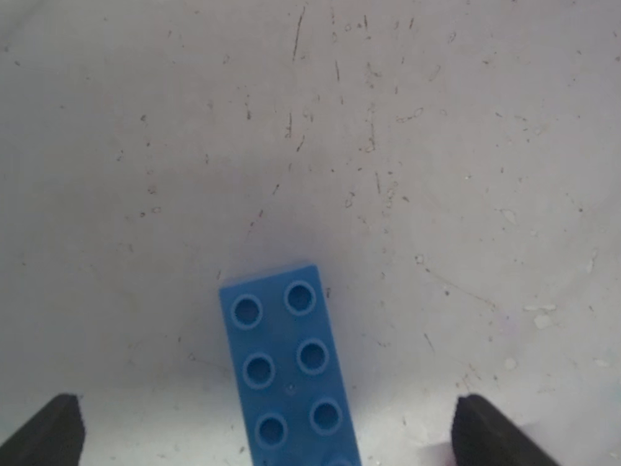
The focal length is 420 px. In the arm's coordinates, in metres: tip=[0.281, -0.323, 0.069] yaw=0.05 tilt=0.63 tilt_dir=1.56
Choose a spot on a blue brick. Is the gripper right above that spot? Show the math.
Blue brick: at (292, 390)
Spot straight below the gripper: (269, 383)
Gap right in the image: about 0.006 m
Gap up in the image: about -0.002 m
Image right, in the arm's axes = (cos(yaw), sin(yaw)) = (cos(0.05), sin(0.05)) = (0.999, 0.050)
Image up, in the arm's axes = (-sin(yaw), cos(yaw)) = (-0.050, 0.999)
Move = gap right * image right + gap up * image up = 0.006 * (0.999, 0.050) + (-0.002) * (-0.050, 0.999) = (0.006, -0.002) m
New position = tip + move = (0.281, -0.323) + (0.006, -0.002) = (0.287, -0.325) m
Distance to move = sqrt(0.006^2 + (-0.002)^2) = 0.006 m
Lined up (within 0.02 m)? 0.006 < 0.02, so yes
